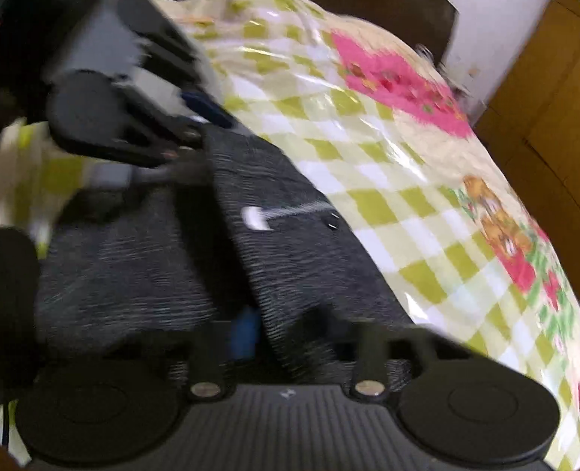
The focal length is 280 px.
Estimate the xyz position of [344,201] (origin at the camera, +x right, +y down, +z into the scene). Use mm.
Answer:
(59, -37, 297)

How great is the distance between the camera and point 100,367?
0.05 m

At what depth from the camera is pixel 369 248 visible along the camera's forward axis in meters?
0.26

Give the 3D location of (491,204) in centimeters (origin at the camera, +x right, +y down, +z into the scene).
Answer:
(48.4, -7.8, 54.0)

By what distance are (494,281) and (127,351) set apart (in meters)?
0.44

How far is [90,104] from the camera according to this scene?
92mm

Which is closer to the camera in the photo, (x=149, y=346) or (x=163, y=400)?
(x=163, y=400)

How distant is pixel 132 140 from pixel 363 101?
1.396ft

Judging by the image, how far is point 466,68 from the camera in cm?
126.8

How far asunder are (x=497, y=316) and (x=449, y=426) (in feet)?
1.14

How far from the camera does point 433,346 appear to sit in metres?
0.07

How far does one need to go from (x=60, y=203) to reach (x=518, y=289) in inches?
24.12

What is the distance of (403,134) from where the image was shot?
0.51 metres

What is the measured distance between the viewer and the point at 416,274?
0.27 meters

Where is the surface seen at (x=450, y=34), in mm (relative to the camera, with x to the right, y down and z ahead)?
(780, -982, 918)

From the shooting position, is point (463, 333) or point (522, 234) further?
point (522, 234)

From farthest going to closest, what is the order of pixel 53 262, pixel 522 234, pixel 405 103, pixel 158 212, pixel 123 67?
pixel 405 103, pixel 522 234, pixel 158 212, pixel 53 262, pixel 123 67

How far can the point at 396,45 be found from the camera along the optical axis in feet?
2.31

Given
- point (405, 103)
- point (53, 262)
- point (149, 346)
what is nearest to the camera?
point (149, 346)

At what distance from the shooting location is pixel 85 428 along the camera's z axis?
1.29 inches

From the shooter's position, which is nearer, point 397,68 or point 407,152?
point 407,152

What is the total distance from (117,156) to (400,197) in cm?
33.5

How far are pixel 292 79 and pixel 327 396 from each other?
44.8 cm
